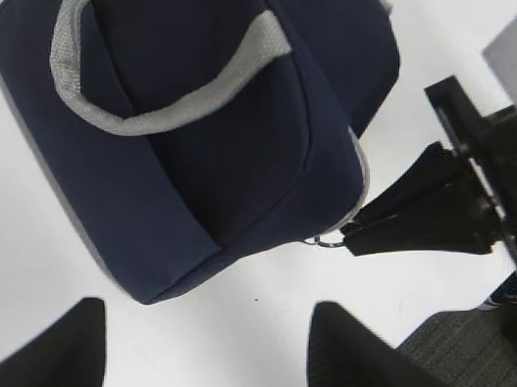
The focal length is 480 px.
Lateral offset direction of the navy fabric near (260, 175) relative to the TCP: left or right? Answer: My answer: right.
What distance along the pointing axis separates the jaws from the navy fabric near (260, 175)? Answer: 5 inches along the approach axis.
